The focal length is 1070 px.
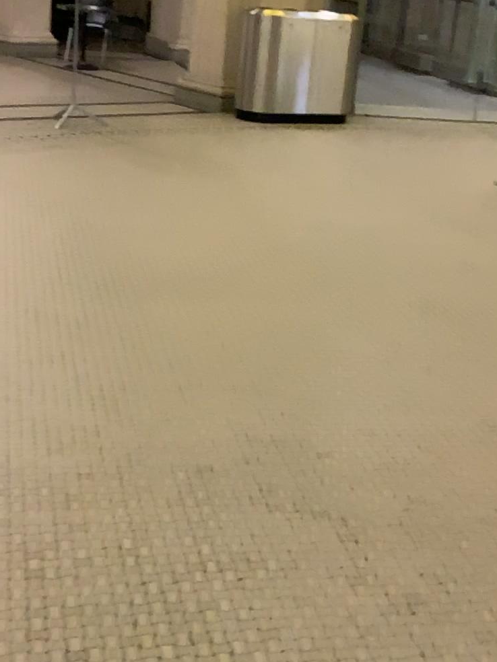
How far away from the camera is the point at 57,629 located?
240 centimetres

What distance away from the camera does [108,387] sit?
3641mm

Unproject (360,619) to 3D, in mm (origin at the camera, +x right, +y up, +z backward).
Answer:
(261, -669, -2558)

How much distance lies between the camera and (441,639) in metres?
2.51

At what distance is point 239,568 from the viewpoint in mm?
2713

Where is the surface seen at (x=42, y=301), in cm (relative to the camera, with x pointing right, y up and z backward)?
(-85, 12, -438)

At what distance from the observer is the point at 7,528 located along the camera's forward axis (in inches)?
109

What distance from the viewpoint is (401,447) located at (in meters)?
3.46

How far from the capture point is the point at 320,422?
356 centimetres

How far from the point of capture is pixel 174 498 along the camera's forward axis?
118 inches

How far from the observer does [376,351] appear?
423cm
